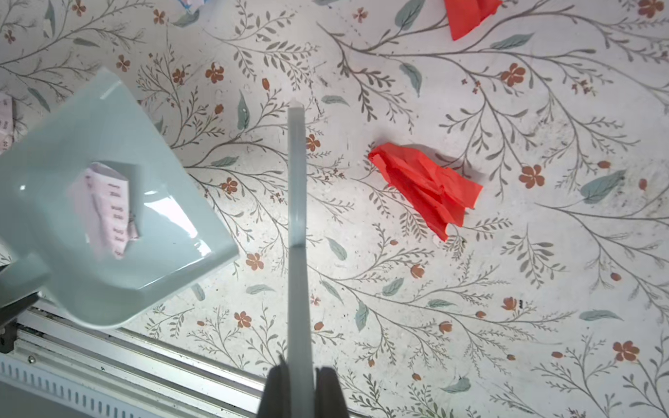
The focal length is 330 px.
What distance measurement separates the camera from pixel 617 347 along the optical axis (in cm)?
30.1

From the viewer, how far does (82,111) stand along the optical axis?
7.06 inches

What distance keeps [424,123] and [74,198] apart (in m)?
0.264

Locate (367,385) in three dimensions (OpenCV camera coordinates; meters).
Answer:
(0.031, 0.165, 0.336)

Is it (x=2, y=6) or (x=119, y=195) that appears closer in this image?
(x=119, y=195)

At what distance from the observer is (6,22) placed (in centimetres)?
29.0

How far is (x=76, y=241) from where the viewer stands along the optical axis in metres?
0.211

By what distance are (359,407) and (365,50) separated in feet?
1.052

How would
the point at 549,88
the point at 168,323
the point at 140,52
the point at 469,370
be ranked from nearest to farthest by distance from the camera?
the point at 549,88 < the point at 140,52 < the point at 469,370 < the point at 168,323

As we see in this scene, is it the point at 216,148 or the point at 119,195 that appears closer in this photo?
the point at 119,195

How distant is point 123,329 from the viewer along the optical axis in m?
0.359

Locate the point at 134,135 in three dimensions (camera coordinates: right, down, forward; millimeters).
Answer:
(-125, -43, 191)

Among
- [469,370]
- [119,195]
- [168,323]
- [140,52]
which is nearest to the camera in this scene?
[119,195]

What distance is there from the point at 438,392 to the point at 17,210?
1.215ft

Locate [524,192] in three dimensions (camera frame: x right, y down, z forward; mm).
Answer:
(152, -13, 280)

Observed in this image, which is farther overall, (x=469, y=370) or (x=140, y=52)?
(x=469, y=370)

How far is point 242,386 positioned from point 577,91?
39.9cm

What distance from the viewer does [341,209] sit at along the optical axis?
299mm

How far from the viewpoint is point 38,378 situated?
0.386 meters

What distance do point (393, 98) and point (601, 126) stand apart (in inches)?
6.05

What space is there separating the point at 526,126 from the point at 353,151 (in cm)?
13.4

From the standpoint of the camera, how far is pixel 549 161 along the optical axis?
0.896 feet

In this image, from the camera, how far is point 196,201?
0.681 feet
